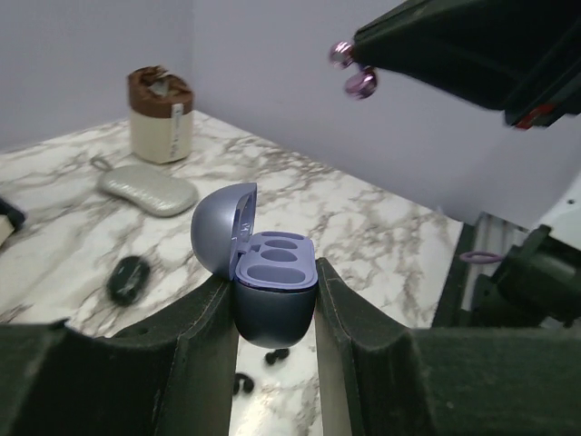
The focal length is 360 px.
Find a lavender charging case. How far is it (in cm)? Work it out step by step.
Pixel: (270, 268)
Endpoints: (220, 189), (303, 336)
Apparent span = √((303 - 220)² + (336 - 189)²) = 169 px
Real span ≈ 5.4 cm
Depth = focal length × real span / apparent span = 360 × 5.4 / 169 = 11.5 cm
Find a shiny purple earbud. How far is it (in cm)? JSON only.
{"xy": [361, 85], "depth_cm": 17.8}
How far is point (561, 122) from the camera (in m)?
0.57
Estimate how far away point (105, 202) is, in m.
0.53
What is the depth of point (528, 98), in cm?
16.1
